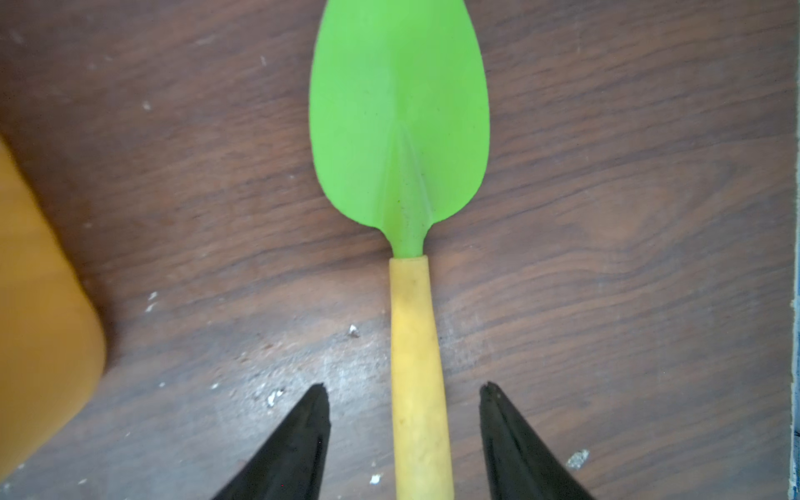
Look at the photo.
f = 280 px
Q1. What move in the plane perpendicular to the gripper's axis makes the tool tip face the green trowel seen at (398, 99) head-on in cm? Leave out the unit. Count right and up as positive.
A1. [-0.1, 8.6]

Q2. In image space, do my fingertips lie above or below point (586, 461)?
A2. above

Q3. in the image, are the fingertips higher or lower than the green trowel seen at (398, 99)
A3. lower

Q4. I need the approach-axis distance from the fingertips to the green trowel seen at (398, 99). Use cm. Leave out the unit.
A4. 6.3

